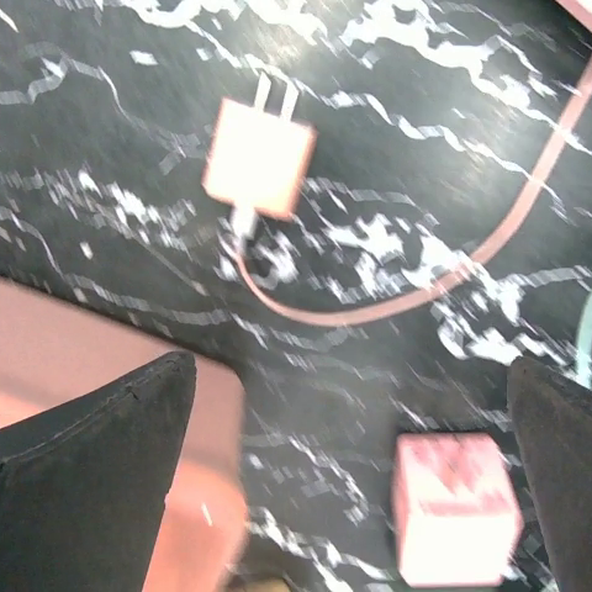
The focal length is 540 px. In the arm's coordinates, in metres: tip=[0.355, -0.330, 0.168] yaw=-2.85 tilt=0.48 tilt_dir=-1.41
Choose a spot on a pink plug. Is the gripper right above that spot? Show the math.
Pink plug: pixel (455, 508)
Spot straight below the gripper: (333, 228)
Offset right in the picture ≈ 0.062 m
Offset up in the picture ≈ -0.140 m
Picture right, in the arm's axes = (cos(yaw), sin(yaw)) = (cos(-2.85), sin(-2.85)) = (-0.958, -0.287)
Picture up, in the arm's axes = (-sin(yaw), cos(yaw)) = (0.287, -0.958)
Move = offset right * picture right + offset up * picture up = 0.062 * (-0.958, -0.287) + (-0.140) * (0.287, -0.958) = (-0.100, 0.116) m
Goal = tip + move = (0.355, -0.330) + (-0.100, 0.116) = (0.255, -0.214) m
Length of the move = sqrt((-0.100)^2 + 0.116^2) = 0.153 m
Lined up (within 0.02 m)? 0.153 >= 0.02, so no
